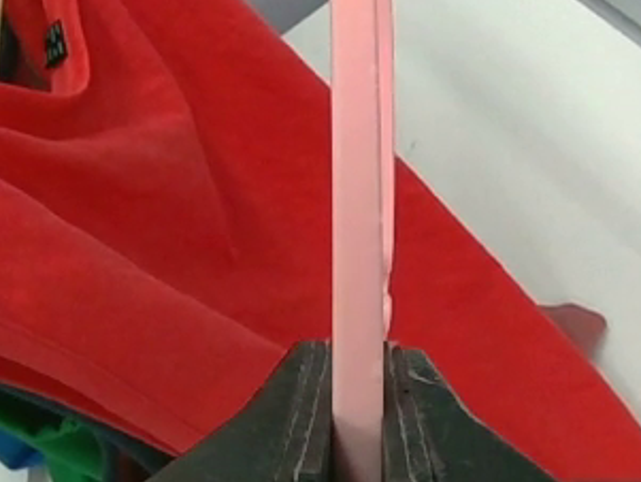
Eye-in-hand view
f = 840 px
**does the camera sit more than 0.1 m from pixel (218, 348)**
yes

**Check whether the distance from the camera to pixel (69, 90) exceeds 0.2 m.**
yes

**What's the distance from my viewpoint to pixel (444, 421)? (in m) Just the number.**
0.100

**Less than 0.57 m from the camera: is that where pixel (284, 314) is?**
yes

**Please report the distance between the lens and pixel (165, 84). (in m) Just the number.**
0.369

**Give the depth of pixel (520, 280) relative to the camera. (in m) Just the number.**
0.595

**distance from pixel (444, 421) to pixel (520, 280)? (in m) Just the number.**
0.511

